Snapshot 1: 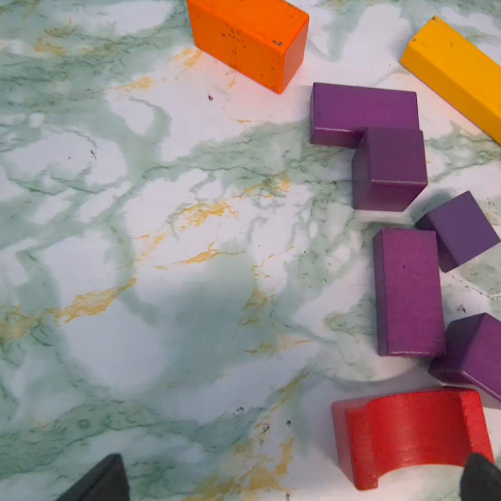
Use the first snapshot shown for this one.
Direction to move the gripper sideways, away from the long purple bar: left.
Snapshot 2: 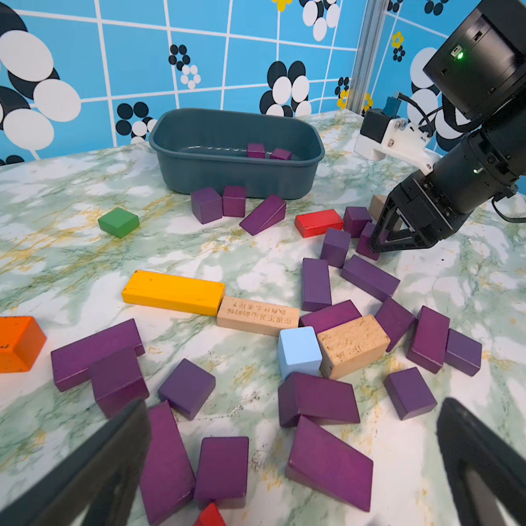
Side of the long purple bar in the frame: left.
